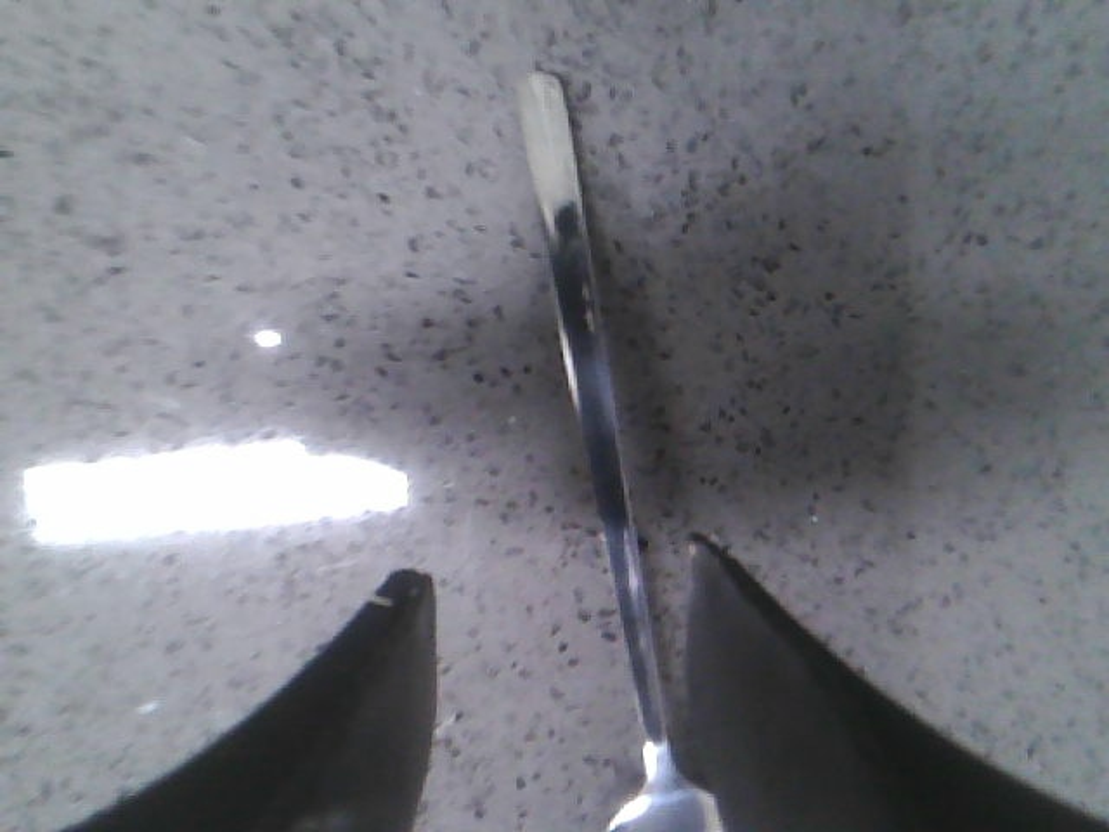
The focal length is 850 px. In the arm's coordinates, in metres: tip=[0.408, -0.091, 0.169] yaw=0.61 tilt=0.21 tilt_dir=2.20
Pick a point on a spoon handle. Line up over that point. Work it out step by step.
Spoon handle: at (544, 117)
Where the gripper would land: (569, 512)
Gap right in the image ≈ -0.002 m
Gap up in the image ≈ 0.077 m
Image right, in the arm's axes = (cos(yaw), sin(yaw)) = (cos(0.61), sin(0.61)) = (0.820, 0.573)
Image up, in the arm's axes = (-sin(yaw), cos(yaw)) = (-0.573, 0.820)
Move = gap right × image right + gap up × image up = -0.002 × (0.820, 0.573) + 0.077 × (-0.573, 0.820) = (-0.046, 0.062) m
New position = tip + move = (0.408, -0.091) + (-0.046, 0.062) = (0.362, -0.029) m
Distance to move = √((-0.046)² + 0.062²) = 0.077 m
Already lined up (within 0.02 m)? 0.077 ≥ 0.02, so no
